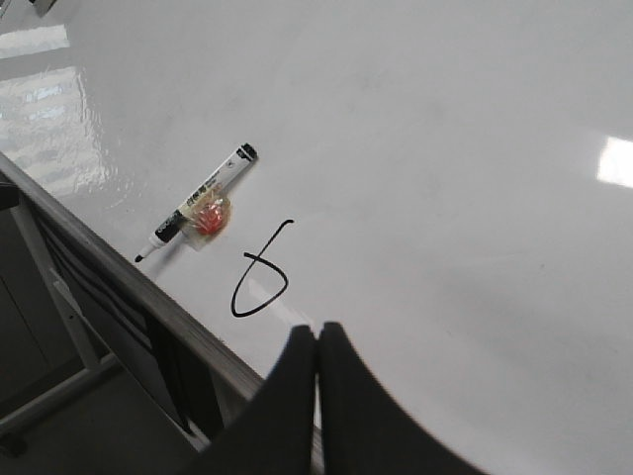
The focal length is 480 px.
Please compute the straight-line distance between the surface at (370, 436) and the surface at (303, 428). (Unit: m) 0.010 metres
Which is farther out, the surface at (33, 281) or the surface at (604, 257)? the surface at (33, 281)
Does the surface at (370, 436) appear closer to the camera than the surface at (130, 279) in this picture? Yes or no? yes
